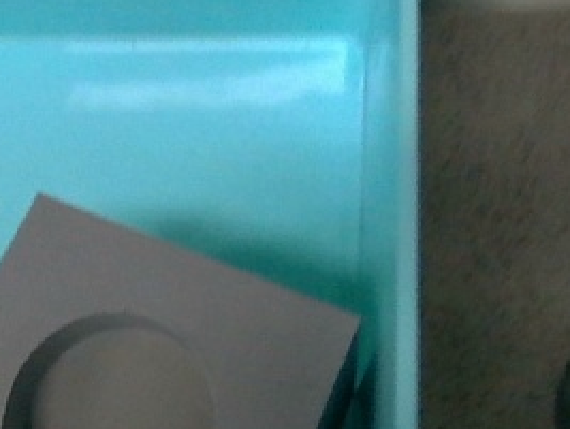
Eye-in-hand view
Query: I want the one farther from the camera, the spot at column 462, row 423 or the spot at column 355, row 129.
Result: spot at column 355, row 129
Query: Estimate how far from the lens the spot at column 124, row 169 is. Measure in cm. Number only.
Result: 31.3
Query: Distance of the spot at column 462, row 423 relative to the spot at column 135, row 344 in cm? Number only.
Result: 11.4
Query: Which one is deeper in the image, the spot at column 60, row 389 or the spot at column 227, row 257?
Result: spot at column 227, row 257
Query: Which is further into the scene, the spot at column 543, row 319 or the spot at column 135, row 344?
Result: spot at column 543, row 319
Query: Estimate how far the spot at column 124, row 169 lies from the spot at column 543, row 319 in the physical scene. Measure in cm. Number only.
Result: 15.1
